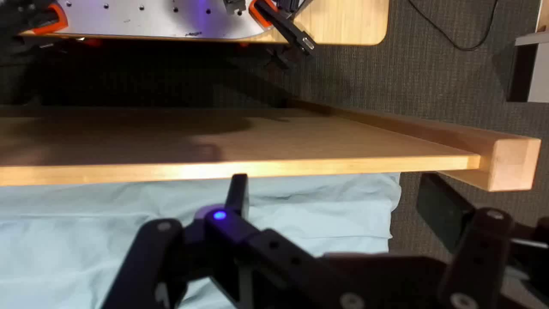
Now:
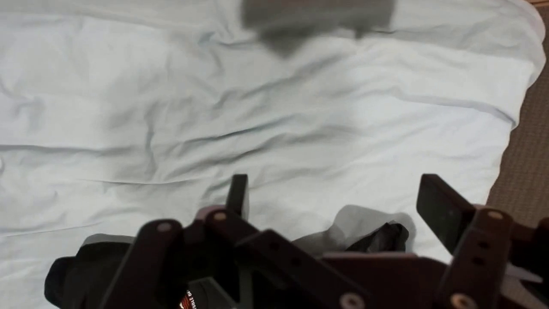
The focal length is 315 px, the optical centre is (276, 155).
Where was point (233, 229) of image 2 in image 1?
on the gripper
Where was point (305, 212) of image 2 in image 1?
out of view
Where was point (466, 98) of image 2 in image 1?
[354, 232]
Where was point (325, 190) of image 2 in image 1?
out of view
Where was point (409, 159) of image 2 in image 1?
hidden
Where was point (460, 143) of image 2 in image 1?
hidden
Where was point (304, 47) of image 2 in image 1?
hidden
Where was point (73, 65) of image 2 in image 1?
[20, 255]
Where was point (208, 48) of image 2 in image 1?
hidden
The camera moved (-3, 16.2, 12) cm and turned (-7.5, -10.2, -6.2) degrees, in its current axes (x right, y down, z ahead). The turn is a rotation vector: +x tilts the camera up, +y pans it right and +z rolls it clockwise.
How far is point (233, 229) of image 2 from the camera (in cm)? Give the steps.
Same point in image 1: it moves with the camera, so can't triangulate
Estimated depth ≈ 10.7 cm
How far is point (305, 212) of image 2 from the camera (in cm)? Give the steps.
Same point in image 1: out of view, so can't triangulate
Estimated depth ≈ 48.6 cm
